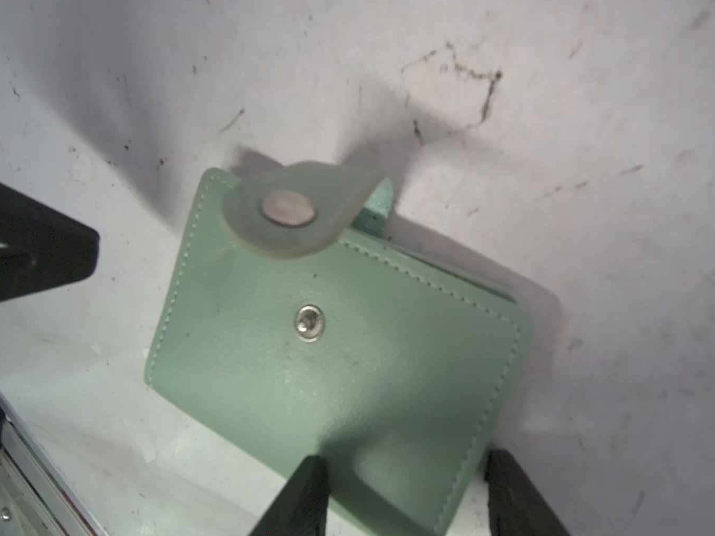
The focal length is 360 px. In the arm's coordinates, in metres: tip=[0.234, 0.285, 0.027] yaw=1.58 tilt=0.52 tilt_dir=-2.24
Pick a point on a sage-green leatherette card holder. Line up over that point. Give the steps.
Sage-green leatherette card holder: at (386, 395)
Where the gripper would land: (404, 473)
Gap right in the image ≈ -0.004 m
Gap up in the image ≈ 0.021 m
Image right, in the arm's axes = (cos(yaw), sin(yaw)) = (cos(1.58), sin(1.58)) = (-0.009, 1.000)
Image up, in the arm's axes = (-sin(yaw), cos(yaw)) = (-1.000, -0.009)
Move = gap right × image right + gap up × image up = -0.004 × (-0.009, 1.000) + 0.021 × (-1.000, -0.009) = (-0.021, -0.004) m
Goal = tip + move = (0.234, 0.285) + (-0.021, -0.004) = (0.213, 0.281) m
Distance to move = √((-0.021)² + (-0.004)²) = 0.021 m
Lined up already (within 0.02 m)? 0.021 ≥ 0.02, so no
